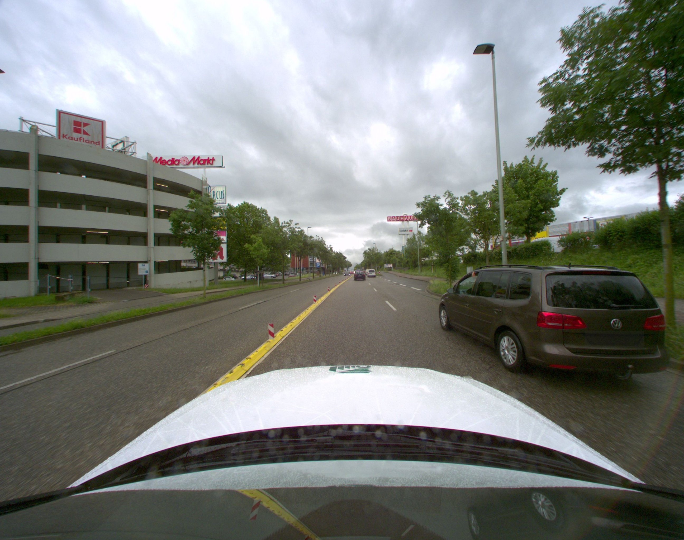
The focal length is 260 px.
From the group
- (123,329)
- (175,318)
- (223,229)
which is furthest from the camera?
(223,229)

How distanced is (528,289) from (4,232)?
36871 millimetres

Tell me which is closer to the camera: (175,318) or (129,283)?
(175,318)

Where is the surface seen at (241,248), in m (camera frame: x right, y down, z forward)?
(-16.52, -3.12, 40.18)

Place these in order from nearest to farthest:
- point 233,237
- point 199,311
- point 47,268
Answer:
1. point 199,311
2. point 47,268
3. point 233,237

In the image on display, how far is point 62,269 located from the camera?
1059 inches

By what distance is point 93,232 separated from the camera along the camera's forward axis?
24.2m

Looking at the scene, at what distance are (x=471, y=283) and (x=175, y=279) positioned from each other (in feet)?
103

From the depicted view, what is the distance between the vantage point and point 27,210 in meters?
20.2

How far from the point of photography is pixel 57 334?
7280mm

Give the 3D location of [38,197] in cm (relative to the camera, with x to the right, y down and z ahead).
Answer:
(-2459, -561, 2039)

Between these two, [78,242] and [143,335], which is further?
[78,242]

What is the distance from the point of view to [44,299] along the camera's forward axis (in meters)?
17.9

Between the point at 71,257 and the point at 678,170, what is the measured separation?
111 feet

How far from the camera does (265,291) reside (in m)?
23.2

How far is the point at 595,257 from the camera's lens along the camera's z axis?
1632 centimetres

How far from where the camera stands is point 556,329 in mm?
3004

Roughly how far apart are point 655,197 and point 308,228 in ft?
158

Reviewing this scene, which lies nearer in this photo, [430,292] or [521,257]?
[430,292]

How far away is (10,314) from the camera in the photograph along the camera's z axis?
456 inches

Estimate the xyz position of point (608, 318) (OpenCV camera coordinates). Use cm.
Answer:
(279, 53, 273)

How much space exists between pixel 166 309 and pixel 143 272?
1677 cm

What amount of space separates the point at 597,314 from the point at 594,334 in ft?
0.73
